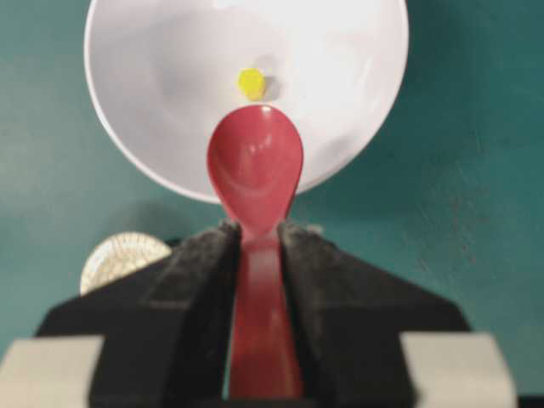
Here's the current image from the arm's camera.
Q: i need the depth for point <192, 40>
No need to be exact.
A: 31 cm
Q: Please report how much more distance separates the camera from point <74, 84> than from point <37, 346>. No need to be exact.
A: 26 cm
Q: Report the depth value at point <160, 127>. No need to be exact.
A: 28 cm
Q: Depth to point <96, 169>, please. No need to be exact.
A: 33 cm
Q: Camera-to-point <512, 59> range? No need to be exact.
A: 30 cm
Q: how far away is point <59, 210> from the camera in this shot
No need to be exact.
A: 33 cm
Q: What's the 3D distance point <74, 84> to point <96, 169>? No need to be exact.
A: 5 cm
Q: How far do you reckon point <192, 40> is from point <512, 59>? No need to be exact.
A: 18 cm
